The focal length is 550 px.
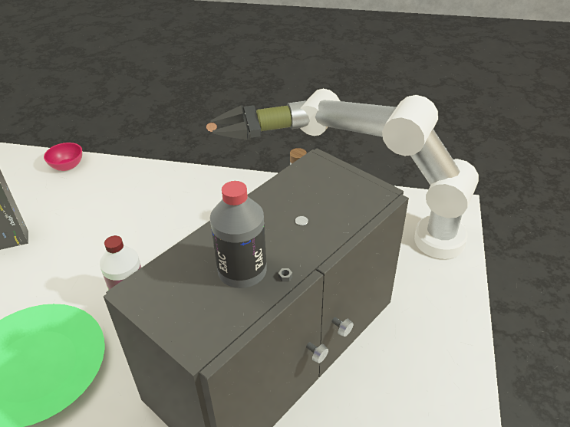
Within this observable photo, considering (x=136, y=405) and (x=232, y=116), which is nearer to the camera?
(x=136, y=405)

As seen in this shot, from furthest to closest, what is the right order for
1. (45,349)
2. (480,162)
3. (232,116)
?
(480,162), (232,116), (45,349)

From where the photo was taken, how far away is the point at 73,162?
131.3 centimetres

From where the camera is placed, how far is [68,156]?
137.2cm

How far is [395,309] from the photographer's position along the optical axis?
1.014 m

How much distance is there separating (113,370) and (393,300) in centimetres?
51.2

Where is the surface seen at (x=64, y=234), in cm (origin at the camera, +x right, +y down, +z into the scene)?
(-46.7, 4.6, 117.5)

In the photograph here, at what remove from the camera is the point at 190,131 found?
2620 mm

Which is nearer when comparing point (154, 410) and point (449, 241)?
point (154, 410)

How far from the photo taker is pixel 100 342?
3.122 ft

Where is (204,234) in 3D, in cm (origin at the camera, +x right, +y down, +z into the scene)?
(-11.6, 3.1, 79.6)

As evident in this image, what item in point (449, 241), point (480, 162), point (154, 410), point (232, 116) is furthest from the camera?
point (480, 162)

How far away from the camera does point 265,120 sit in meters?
1.246

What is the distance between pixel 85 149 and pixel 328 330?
1.995 meters

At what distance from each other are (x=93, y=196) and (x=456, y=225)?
798 mm

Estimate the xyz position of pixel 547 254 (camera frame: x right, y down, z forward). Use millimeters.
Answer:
(951, 147, 1991)

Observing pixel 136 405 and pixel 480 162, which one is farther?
pixel 480 162

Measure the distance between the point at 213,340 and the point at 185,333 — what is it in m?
0.037

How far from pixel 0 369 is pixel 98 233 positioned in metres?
0.341

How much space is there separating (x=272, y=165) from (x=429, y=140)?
1461 mm

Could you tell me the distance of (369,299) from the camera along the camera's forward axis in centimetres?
92.3

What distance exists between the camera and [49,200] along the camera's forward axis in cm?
126.0

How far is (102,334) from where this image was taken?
962 mm
